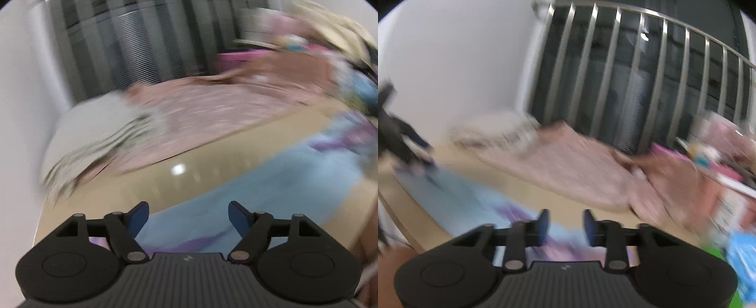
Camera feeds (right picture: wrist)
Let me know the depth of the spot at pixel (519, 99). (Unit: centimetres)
About 104.5 centimetres.

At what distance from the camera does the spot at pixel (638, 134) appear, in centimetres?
Looks like 91.0 centimetres.

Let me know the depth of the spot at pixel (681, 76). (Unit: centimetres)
Depth: 67.3 centimetres.

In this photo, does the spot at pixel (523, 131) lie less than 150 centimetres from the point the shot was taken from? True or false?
True.

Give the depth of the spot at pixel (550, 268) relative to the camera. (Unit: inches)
That's 2.1 inches.

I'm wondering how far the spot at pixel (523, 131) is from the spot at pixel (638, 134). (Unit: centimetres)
Close to 63.5 centimetres.

